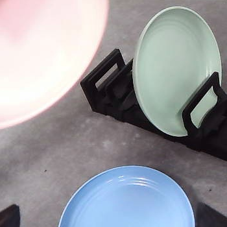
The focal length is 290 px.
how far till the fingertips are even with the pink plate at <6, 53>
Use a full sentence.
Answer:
Only counting the approach direction, the pink plate at <6, 53> is forward of the fingertip plane by 232 mm.
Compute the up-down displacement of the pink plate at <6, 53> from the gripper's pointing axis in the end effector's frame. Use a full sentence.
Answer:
In the gripper's frame, the pink plate at <6, 53> sits relative to its pointing line, up or down, at 47 mm up.
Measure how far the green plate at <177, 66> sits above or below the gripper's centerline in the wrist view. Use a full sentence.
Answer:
Measured in the wrist cam image, the green plate at <177, 66>'s vertical distance from the end effector's aim line is 16 mm up.
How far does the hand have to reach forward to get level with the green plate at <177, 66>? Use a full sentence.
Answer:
The axial distance from the jaws to the green plate at <177, 66> is 389 mm.
